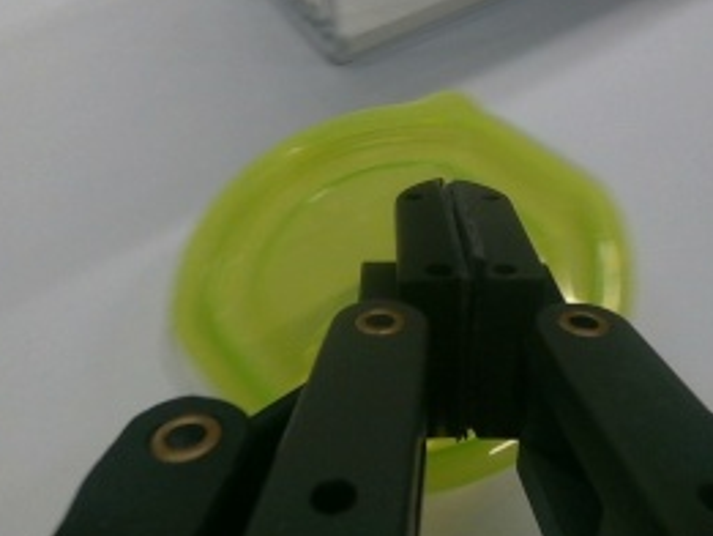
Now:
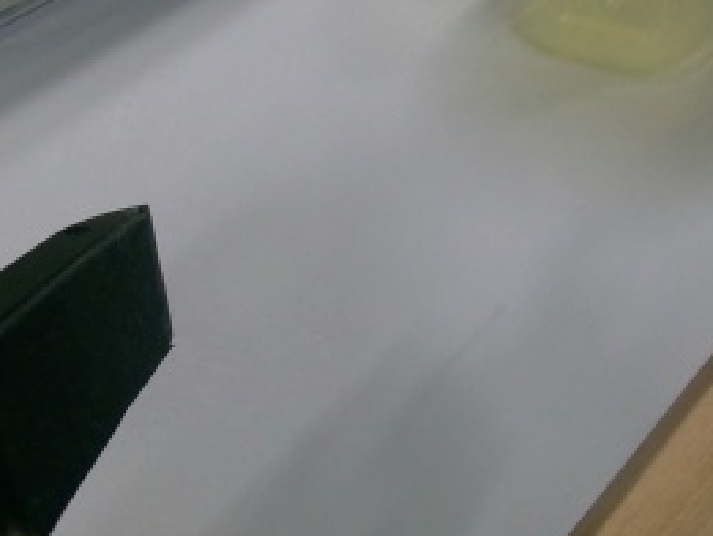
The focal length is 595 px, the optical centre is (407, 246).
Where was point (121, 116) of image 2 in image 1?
[519, 110]
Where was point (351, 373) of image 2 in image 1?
out of view
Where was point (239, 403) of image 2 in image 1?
[646, 321]
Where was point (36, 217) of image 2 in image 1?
hidden
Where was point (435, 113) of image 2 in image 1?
out of view
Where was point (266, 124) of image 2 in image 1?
[633, 134]
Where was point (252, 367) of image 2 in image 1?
[652, 299]
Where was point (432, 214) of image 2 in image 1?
out of view
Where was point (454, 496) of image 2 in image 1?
out of view
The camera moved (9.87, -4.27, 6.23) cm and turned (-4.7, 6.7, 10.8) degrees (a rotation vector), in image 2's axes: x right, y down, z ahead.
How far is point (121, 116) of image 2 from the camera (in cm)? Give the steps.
In image 1: (519, 110)
Lens distortion: small
With the camera's turn undone = (519, 110) rotated by (4.7, -6.7, -10.8) degrees = (418, 47)
Disparity in x = 418 − 121 = 297 px
Pixels from centre = 418 − 407 = 11 px
Depth = (focal length × move right − pixels from centre × move ahead) / disparity = (595 × 9.87 − 11 × 6.23) / 297 = (5872.65 − 68.53) / 297 = 5804.12 / 297 = 19.5 cm
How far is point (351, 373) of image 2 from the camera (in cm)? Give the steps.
In image 1: out of view, so can't triangulate
Estimated depth ≈ 14.7 cm
